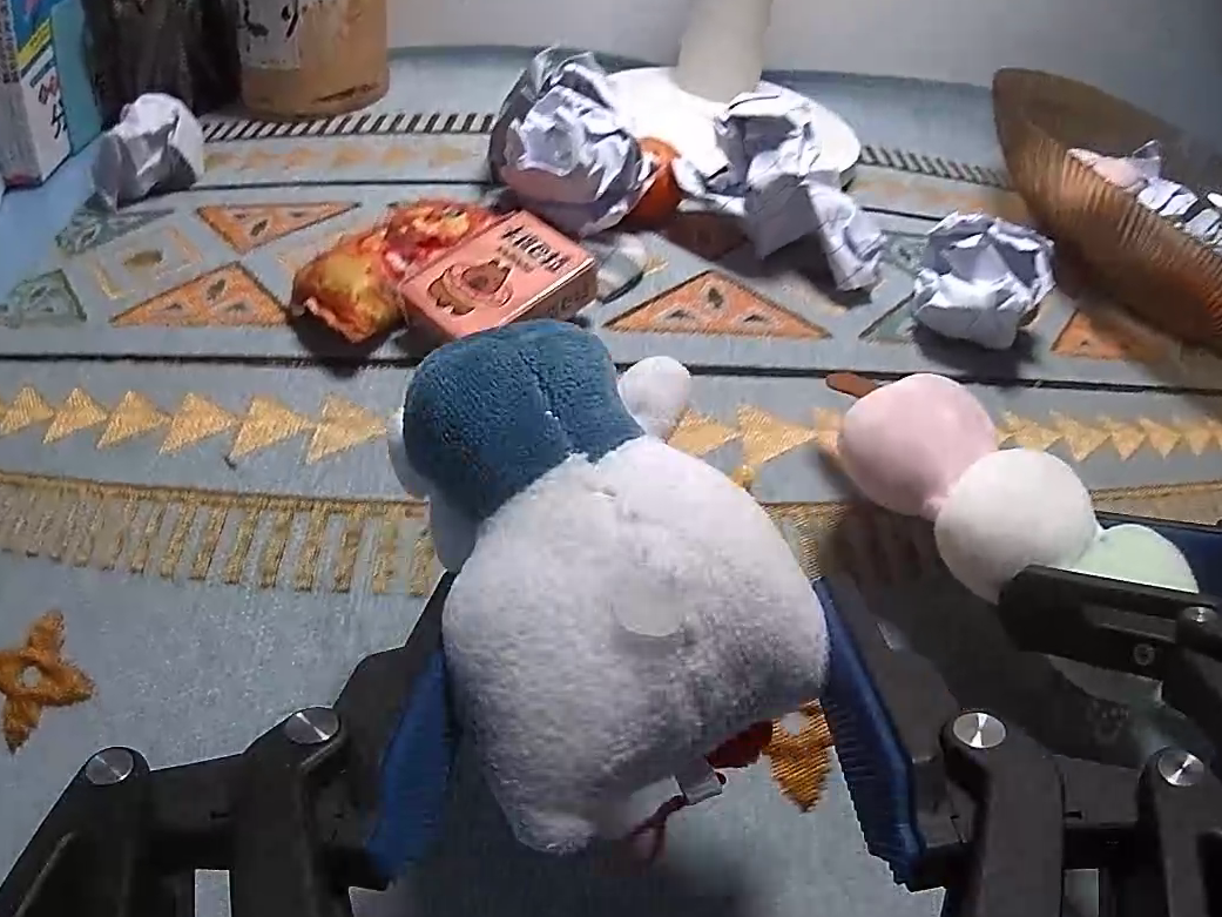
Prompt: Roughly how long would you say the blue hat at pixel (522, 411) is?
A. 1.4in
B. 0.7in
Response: A

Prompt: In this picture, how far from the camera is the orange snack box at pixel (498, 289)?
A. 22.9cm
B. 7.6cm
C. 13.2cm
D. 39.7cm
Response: A

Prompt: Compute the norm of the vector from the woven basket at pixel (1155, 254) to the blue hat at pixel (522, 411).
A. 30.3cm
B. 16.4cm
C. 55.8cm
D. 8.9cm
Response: A

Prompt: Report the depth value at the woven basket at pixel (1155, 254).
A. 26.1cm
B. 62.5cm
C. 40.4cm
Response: A

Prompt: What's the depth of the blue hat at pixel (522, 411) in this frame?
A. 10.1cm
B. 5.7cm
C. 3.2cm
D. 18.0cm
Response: A

